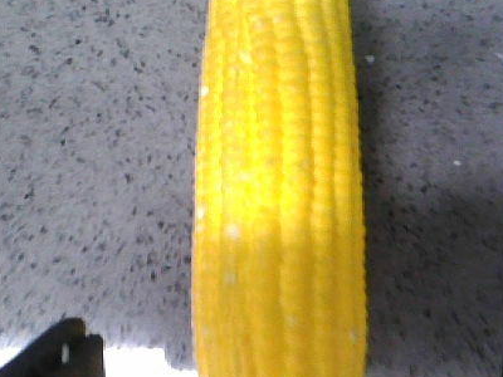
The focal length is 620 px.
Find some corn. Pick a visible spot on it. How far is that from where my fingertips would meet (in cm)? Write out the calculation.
Where the fingertips would meet: pixel (306, 358), depth ≈ 11.7 cm
Corn: pixel (278, 304), depth ≈ 16.5 cm
Ahead = object depth - fingertip depth = 16.5 - 11.7 = 4.8 cm
Right of the fingertips ≈ -0.6 cm
Down from the fingertips ≈ -0.1 cm
Distance = √(ahead² + right² + down²) = √(4.8² + (-0.6)² + (-0.1)²) = 4.8 cm
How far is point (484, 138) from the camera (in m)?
0.216
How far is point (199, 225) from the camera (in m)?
0.177
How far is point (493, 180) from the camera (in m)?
0.214
